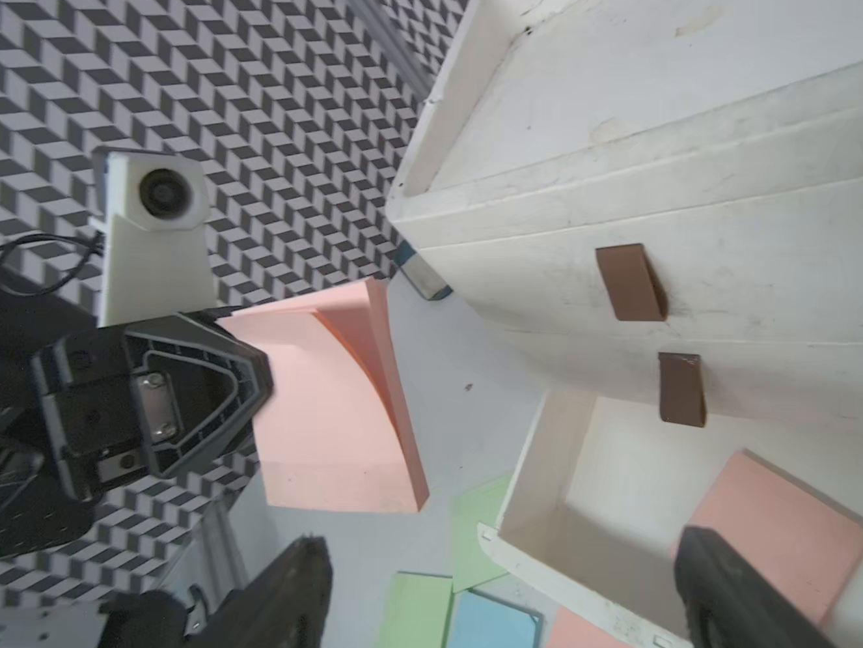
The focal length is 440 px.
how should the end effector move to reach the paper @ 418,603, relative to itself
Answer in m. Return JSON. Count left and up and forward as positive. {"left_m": 0.045, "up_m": -0.299, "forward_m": 0.162}
